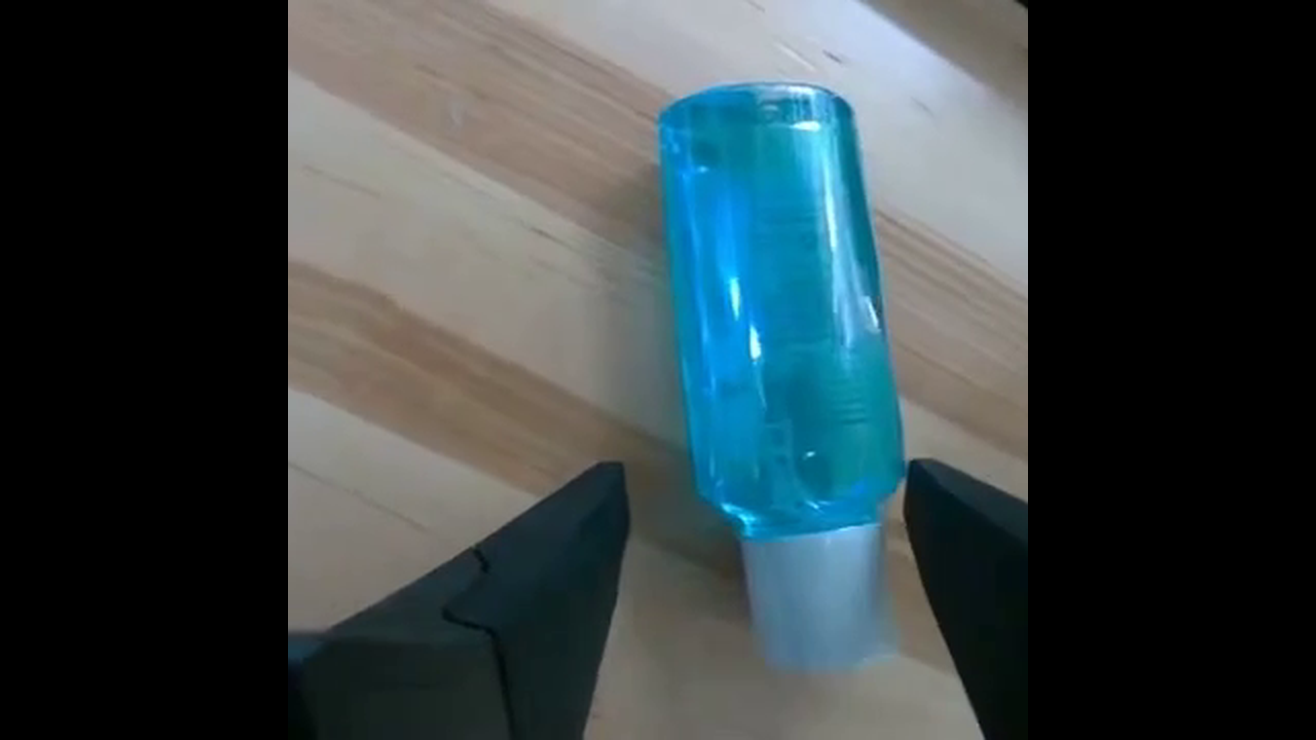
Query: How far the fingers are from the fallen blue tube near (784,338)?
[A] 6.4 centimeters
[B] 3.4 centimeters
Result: B
